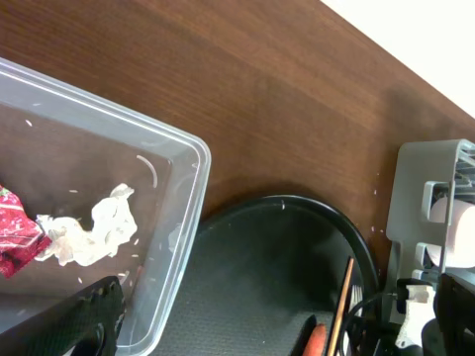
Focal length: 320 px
If you stood facing the lens, would the white tissue seen at x=79, y=245 be on your right compared to the red wrapper seen at x=5, y=236? -> no
If the white tissue seen at x=79, y=245 tows the red wrapper seen at x=5, y=236 behind it, which way is the pair heading in the image, right or left? -> right
